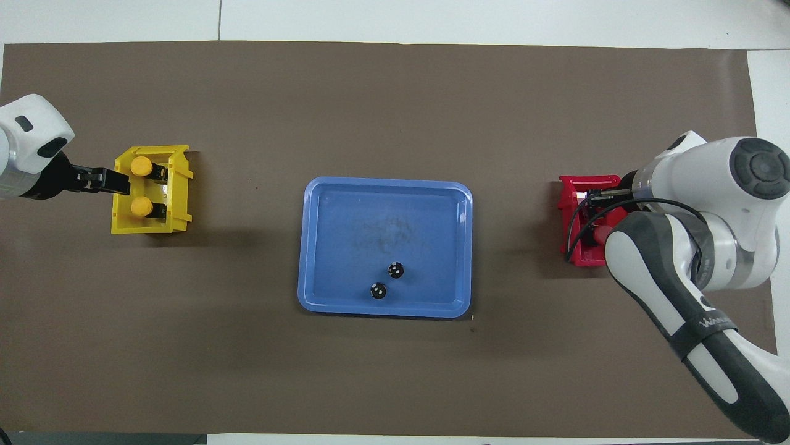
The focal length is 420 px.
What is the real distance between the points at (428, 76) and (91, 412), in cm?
94.0
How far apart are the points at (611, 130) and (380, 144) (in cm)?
48.3
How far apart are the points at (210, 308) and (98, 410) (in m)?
0.282
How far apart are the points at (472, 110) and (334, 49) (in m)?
0.318
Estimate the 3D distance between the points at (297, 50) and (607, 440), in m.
0.995
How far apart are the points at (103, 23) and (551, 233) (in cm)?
105.4
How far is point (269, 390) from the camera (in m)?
0.817
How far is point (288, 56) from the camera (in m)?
0.891
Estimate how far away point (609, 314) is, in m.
0.840
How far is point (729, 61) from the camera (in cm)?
89.0
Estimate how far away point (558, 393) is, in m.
0.819
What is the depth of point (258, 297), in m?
0.845
